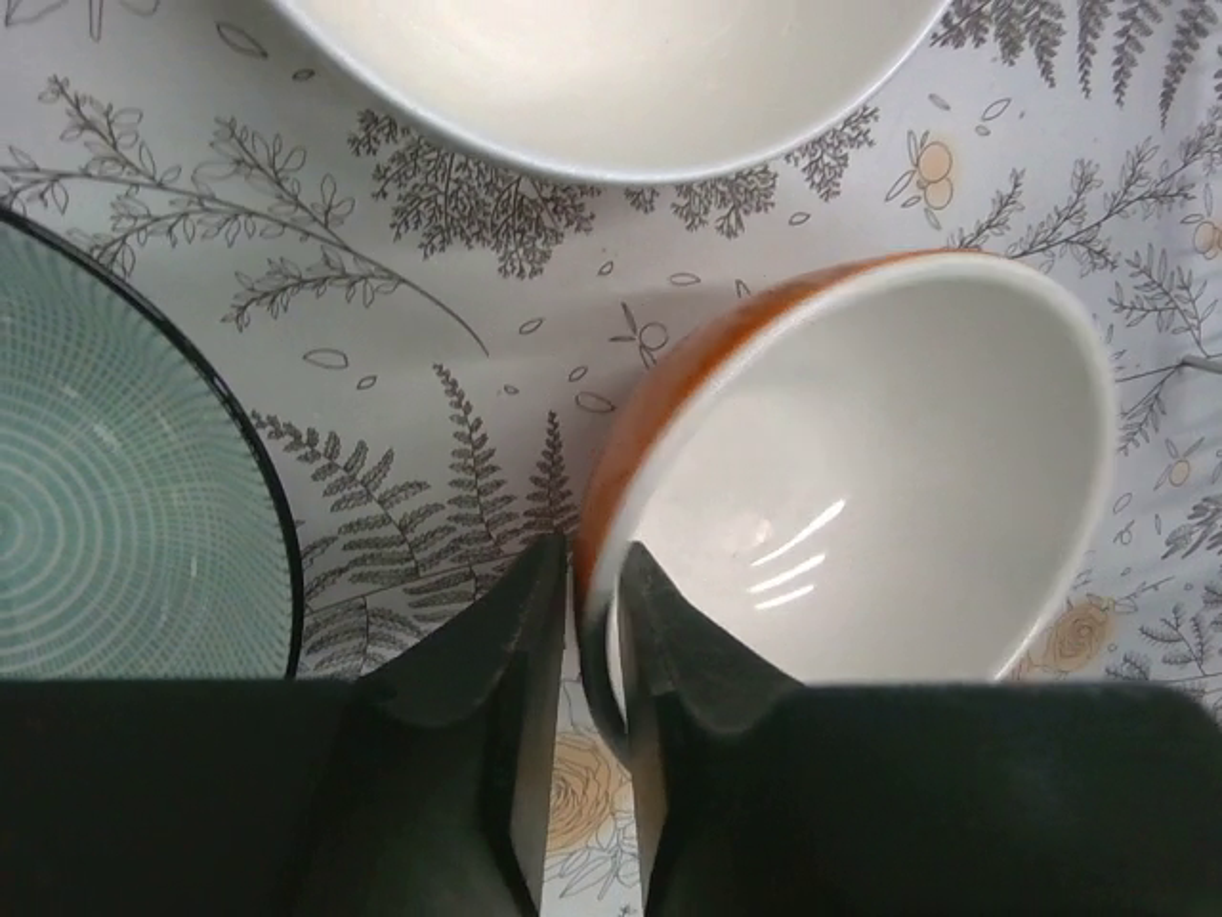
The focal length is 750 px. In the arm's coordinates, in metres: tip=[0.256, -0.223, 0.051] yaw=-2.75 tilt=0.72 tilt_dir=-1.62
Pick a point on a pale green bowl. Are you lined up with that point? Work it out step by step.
Pale green bowl: pixel (149, 562)
Spot straight below the gripper: (543, 511)
Offset right in the picture ≈ -0.082 m
Offset up in the picture ≈ 0.000 m
Picture right, in the arm's axes = (cos(yaw), sin(yaw)) = (cos(-2.75), sin(-2.75)) = (-0.924, -0.382)
Picture up, in the arm's axes = (-sin(yaw), cos(yaw)) = (0.382, -0.924)
Move = offset right × picture right + offset up × picture up = -0.082 × (-0.924, -0.382) + 0.000 × (0.382, -0.924) = (0.076, 0.031) m
Goal = tip + move = (0.256, -0.223) + (0.076, 0.031) = (0.332, -0.192) m
Length of the move = √(0.076² + 0.031²) = 0.082 m
Lined up (within 0.02 m)? 0.082 ≥ 0.02, so no
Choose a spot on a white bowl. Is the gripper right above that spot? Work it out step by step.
White bowl: pixel (575, 90)
Spot straight below the gripper: (543, 511)
Offset right in the picture ≈ 0.000 m
Offset up in the picture ≈ 0.087 m
Picture right, in the arm's axes = (cos(yaw), sin(yaw)) = (cos(-2.75), sin(-2.75)) = (-0.924, -0.382)
Picture up, in the arm's axes = (-sin(yaw), cos(yaw)) = (0.382, -0.924)
Move = offset right × picture right + offset up × picture up = 0.000 × (-0.924, -0.382) + 0.087 × (0.382, -0.924) = (0.033, -0.080) m
Goal = tip + move = (0.256, -0.223) + (0.033, -0.080) = (0.289, -0.303) m
Length of the move = √(0.033² + (-0.080)²) = 0.087 m
Lined up (within 0.02 m)? 0.087 ≥ 0.02, so no
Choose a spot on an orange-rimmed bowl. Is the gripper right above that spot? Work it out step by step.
Orange-rimmed bowl: pixel (863, 467)
Spot straight below the gripper: (543, 511)
Offset right in the picture ≈ 0.076 m
Offset up in the picture ≈ 0.010 m
Picture right, in the arm's axes = (cos(yaw), sin(yaw)) = (cos(-2.75), sin(-2.75)) = (-0.924, -0.382)
Picture up, in the arm's axes = (-sin(yaw), cos(yaw)) = (0.382, -0.924)
Move = offset right × picture right + offset up × picture up = 0.076 × (-0.924, -0.382) + 0.010 × (0.382, -0.924) = (-0.066, -0.038) m
Goal = tip + move = (0.256, -0.223) + (-0.066, -0.038) = (0.190, -0.261) m
Length of the move = √((-0.066)² + (-0.038)²) = 0.076 m
Lined up (within 0.02 m)? 0.076 ≥ 0.02, so no
